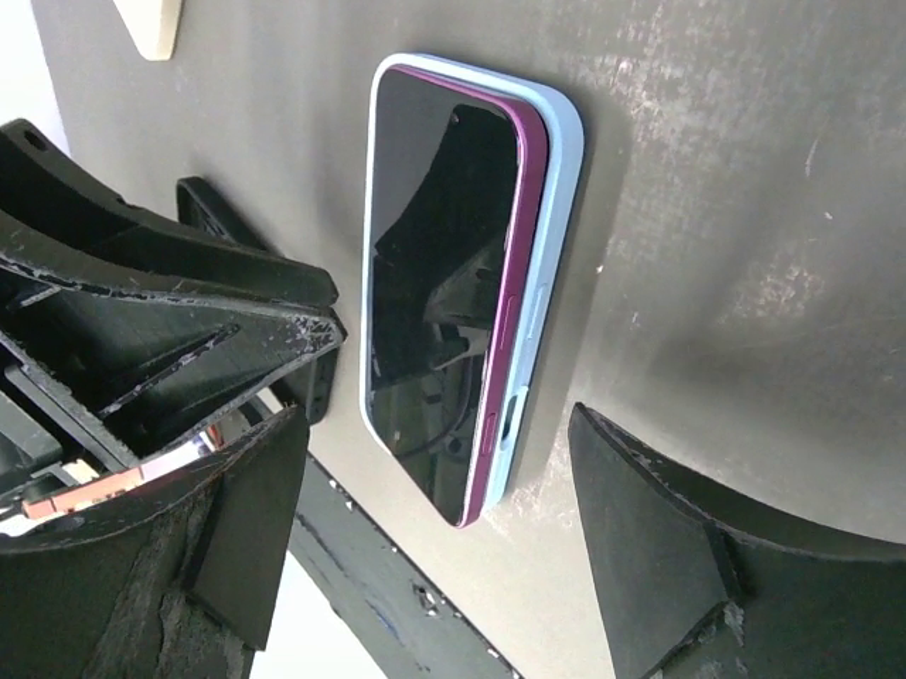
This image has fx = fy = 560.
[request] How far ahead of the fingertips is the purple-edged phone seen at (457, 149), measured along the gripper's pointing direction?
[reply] About 2.1 inches.
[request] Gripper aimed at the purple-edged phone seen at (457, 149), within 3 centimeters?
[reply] No.
